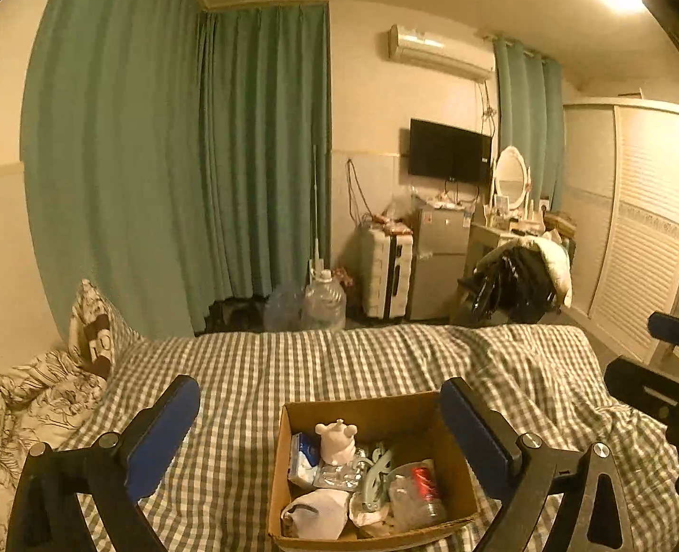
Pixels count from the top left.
Operator: Which of pixel [337, 236] or pixel [331, 513] is the shorter distance from the camera?
Robot: Between pixel [337, 236] and pixel [331, 513], the lens is nearest to pixel [331, 513].
Operator: Give me the depth of pixel [124, 413].
Robot: From the look of it, pixel [124, 413] is 0.369 meters from the camera.
Operator: Measure how far pixel [433, 278] and pixel [124, 413] are from each other.
Robot: Between pixel [433, 278] and pixel [124, 413], the distance is 1.918 meters.
Operator: Could you work out the distance between pixel [337, 236] and pixel [183, 430]?
Robot: The straight-line distance between pixel [337, 236] and pixel [183, 430] is 2.180 meters.
Operator: Depth of pixel [433, 278] from the viewer?
Robot: From where the picture was taken, pixel [433, 278] is about 1.969 meters away.
Operator: Find the real distance, not the image one, between pixel [447, 373] and pixel [331, 513].
Robot: Going straight from pixel [447, 373] to pixel [331, 513] covers 0.352 meters.
Operator: Does pixel [183, 430] lie beyond 0.04 meters of the camera? Return a boolean.
Robot: True
Operator: Could you estimate how far pixel [400, 129] is from the camera?
Robot: The camera is separated from pixel [400, 129] by 1.992 meters.
